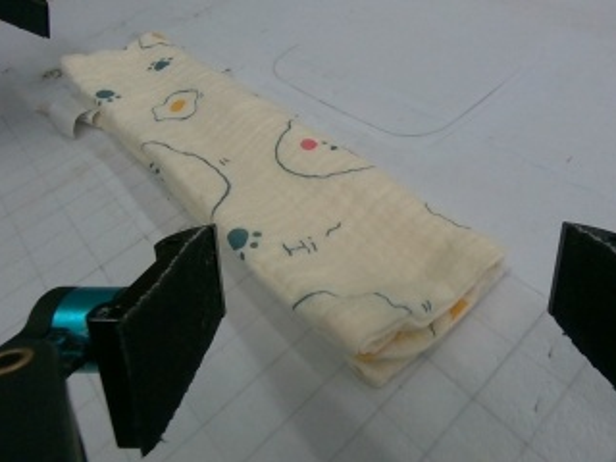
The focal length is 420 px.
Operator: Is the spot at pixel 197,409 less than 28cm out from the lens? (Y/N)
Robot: Y
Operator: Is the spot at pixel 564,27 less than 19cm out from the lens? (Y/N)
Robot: N
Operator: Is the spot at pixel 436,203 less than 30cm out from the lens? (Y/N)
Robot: Y
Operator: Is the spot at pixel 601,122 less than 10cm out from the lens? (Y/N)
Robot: N
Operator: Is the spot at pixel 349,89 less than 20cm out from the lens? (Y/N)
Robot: N
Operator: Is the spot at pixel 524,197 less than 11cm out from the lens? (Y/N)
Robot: N
